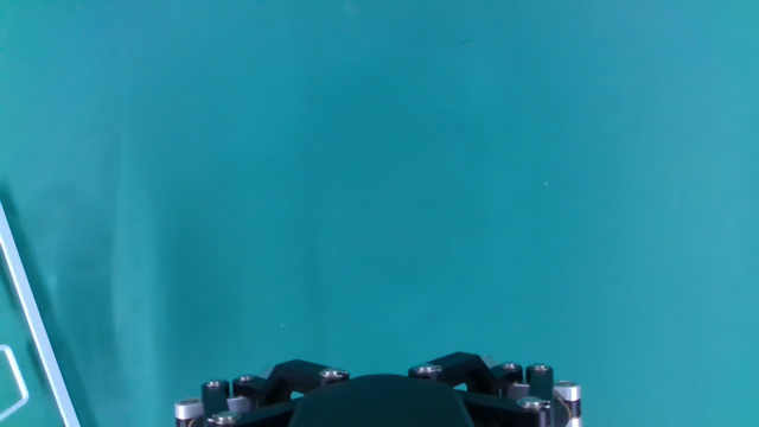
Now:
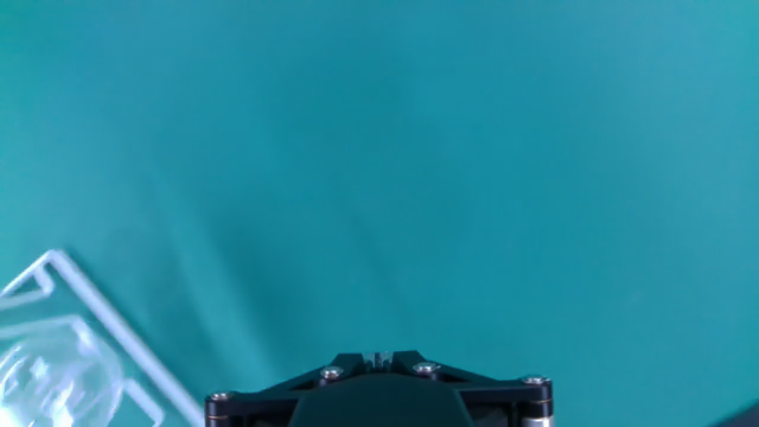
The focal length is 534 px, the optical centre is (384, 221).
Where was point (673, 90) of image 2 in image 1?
[658, 258]
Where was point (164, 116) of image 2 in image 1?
[156, 89]
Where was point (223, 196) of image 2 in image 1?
[185, 192]
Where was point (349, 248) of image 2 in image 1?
[292, 292]
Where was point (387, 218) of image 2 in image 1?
[341, 276]
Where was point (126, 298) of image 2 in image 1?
[42, 257]
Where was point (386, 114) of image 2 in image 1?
[379, 174]
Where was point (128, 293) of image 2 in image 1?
[47, 253]
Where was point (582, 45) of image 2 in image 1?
[590, 183]
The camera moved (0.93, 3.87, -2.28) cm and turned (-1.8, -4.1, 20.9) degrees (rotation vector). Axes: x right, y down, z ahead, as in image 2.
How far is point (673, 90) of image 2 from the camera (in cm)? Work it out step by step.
Same point in image 1: (658, 258)
Lens distortion: small
With the camera's turn undone = (658, 258) rotated by (1.8, 4.1, -20.9) degrees = (700, 131)
Parallax in y = 131 - 90 = 41 px
Pixels from centre = 131 - 221 = -90 px
Depth = (focal length * move down - pixels from centre * move ahead) / parallax = (534 * 3.87 - (-90) * (-2.28)) / 41 = (2066.58 - 205.2) / 41 = 1861.38 / 41 = 45.4 cm
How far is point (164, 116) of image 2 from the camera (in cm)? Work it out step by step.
Same point in image 1: (156, 89)
Lens distortion: small
With the camera's turn undone = (156, 89) rotated by (1.8, 4.1, -20.9) degrees = (164, 157)
Parallax in y = 157 - 116 = 41 px
Pixels from centre = 157 - 221 = -64 px
Depth = (focal length * move down - pixels from centre * move ahead) / parallax = (534 * 3.87 - (-64) * (-2.28)) / 41 = (2066.58 - 145.92) / 41 = 1920.66 / 41 = 46.8 cm
